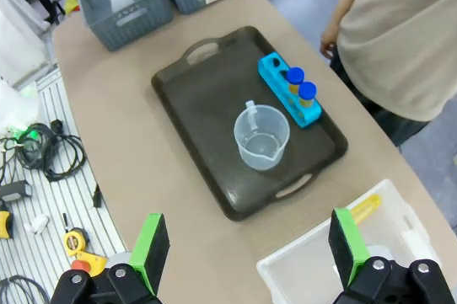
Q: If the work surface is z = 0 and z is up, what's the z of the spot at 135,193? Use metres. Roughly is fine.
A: It's 0.00 m up.
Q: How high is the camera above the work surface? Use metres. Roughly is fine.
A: The camera is at 0.60 m.
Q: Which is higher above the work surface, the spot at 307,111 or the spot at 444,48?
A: The spot at 444,48 is higher.
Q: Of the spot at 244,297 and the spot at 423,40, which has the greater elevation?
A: It's the spot at 423,40.
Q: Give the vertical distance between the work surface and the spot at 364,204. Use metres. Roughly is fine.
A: It's 0.05 m up.
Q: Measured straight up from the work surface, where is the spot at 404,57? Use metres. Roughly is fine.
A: It's 0.13 m up.
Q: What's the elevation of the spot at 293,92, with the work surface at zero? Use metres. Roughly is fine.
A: Its height is 0.07 m.
